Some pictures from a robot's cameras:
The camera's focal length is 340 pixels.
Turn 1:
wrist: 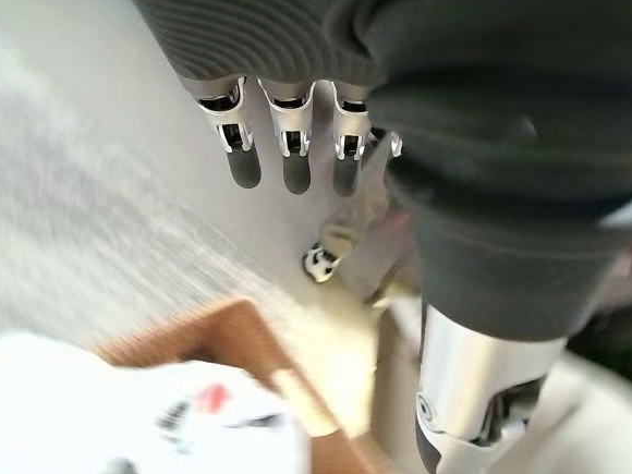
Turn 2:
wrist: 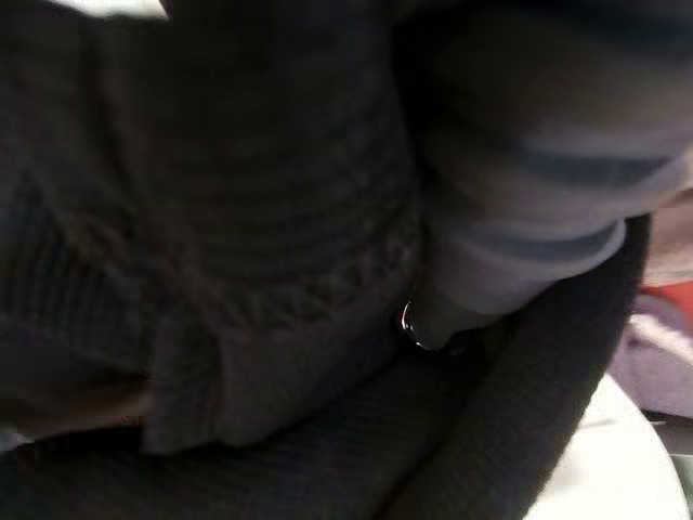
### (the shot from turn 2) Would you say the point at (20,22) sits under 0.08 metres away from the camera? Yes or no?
Yes

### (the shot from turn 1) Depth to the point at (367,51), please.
About 0.063 metres

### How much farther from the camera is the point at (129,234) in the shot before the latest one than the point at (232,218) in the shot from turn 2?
0.665 metres

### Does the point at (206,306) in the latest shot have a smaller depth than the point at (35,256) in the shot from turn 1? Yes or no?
Yes

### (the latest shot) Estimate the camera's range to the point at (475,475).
About 0.071 metres

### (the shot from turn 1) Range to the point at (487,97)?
About 0.050 metres

